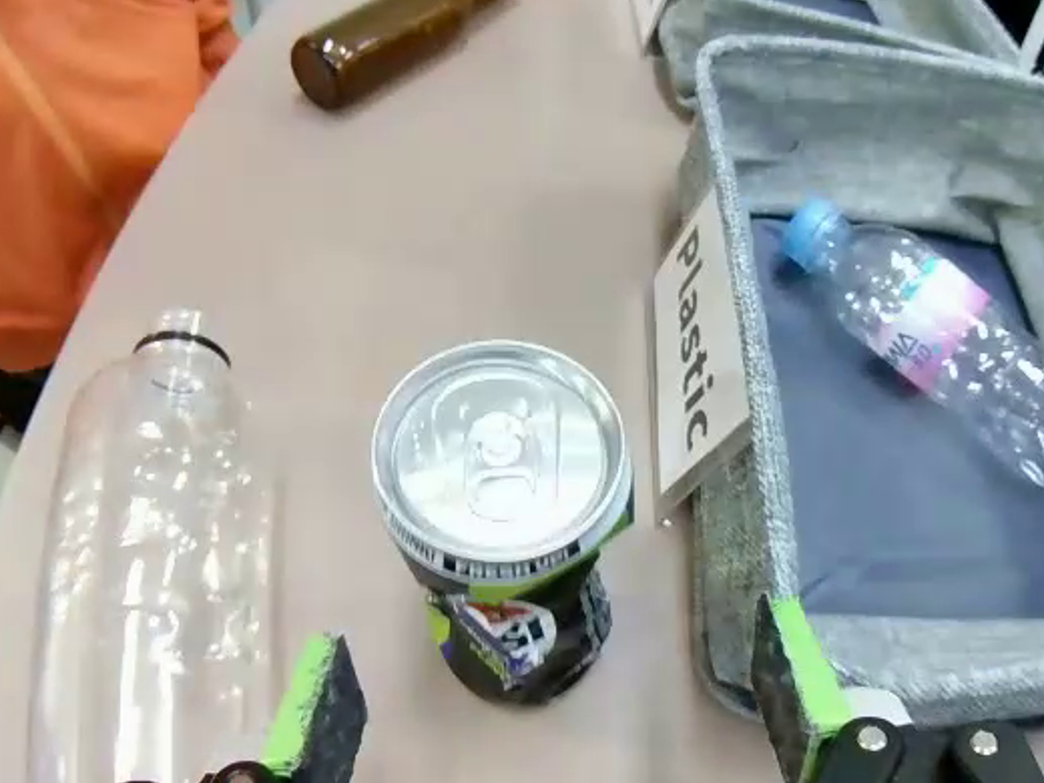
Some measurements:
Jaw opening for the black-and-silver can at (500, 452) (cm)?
It measures about 4.9 cm.
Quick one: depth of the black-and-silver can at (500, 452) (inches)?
Approximately 5.9 in.
